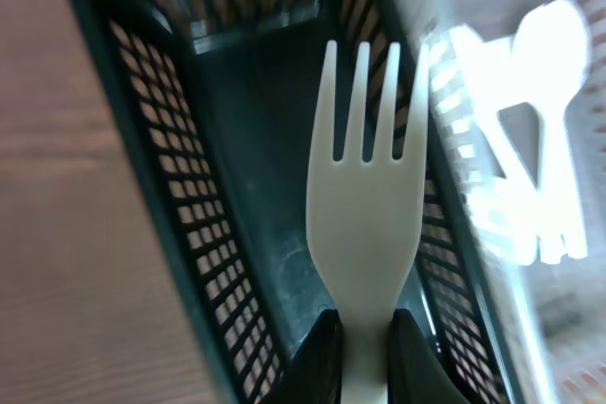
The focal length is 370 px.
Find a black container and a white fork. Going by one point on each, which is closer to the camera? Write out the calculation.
Black container: pixel (212, 94), depth ≈ 22.1 cm
White fork: pixel (365, 193), depth ≈ 8.5 cm
Comparison: 8.5 < 22.1
Closer to the camera: white fork
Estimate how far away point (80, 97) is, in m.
0.22
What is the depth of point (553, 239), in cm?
25.5
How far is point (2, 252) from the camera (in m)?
0.22
